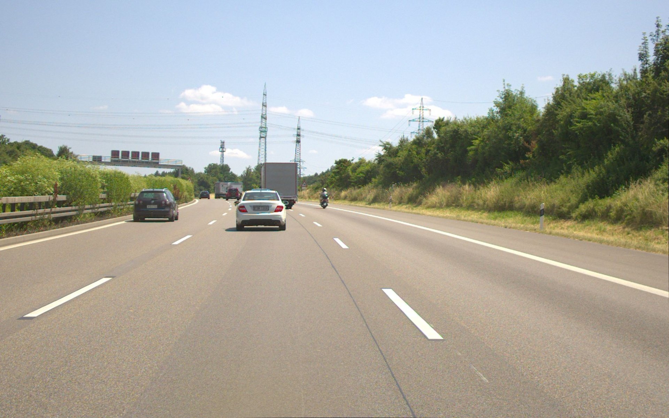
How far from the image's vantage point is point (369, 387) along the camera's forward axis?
30.3 ft

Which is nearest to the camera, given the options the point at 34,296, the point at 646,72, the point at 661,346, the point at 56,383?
the point at 56,383

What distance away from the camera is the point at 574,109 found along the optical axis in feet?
213

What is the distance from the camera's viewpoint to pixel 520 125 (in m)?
79.7

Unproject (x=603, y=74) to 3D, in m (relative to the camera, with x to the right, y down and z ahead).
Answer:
(15.17, -7.26, 66.73)

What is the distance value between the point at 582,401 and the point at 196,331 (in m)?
4.96

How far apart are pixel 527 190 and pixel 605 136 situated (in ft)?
18.2

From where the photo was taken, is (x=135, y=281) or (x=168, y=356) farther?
(x=135, y=281)

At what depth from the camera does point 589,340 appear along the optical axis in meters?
12.0

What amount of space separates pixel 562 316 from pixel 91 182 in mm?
31998

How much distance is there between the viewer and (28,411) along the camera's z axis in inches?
319

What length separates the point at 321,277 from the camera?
792 inches

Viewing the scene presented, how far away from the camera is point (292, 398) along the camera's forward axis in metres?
8.66

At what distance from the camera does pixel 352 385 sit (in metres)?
9.24

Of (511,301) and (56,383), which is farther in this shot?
(511,301)

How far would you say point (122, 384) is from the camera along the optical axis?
361 inches

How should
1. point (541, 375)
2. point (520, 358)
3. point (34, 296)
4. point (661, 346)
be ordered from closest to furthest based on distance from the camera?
point (541, 375) < point (520, 358) < point (661, 346) < point (34, 296)

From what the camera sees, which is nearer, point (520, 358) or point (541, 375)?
point (541, 375)

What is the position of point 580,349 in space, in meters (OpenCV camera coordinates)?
(2.39, 1.38, 11.48)

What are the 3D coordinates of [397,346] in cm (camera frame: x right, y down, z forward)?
(63, 136, 1152)

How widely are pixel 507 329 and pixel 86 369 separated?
503cm

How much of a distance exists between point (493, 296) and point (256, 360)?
23.1ft

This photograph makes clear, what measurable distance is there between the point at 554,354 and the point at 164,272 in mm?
10990
